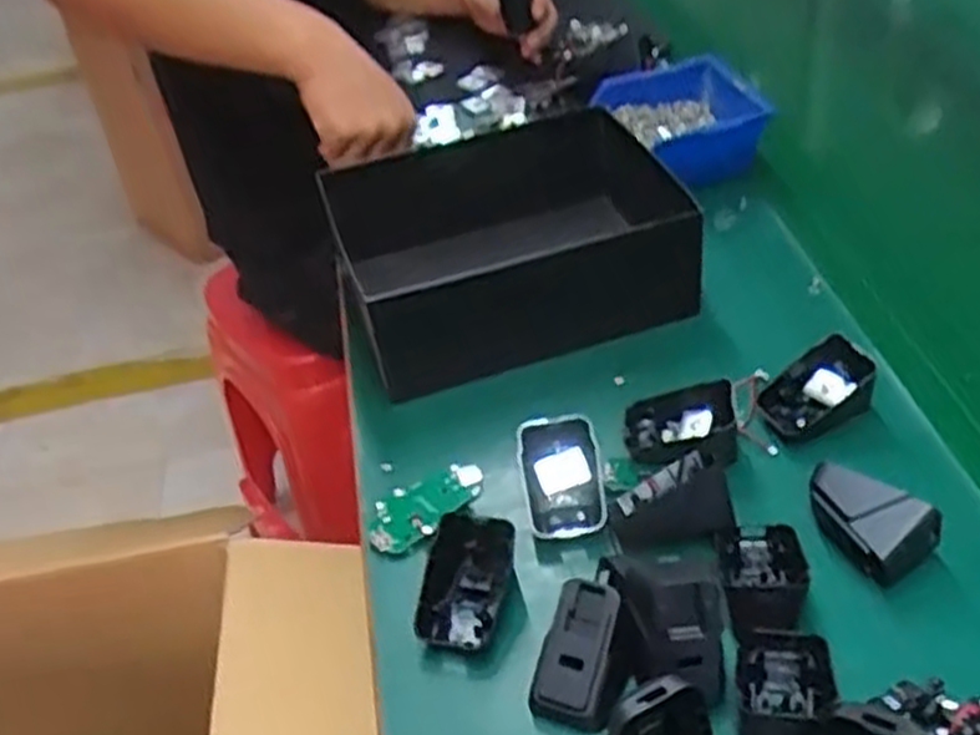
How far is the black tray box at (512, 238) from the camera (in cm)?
74.6
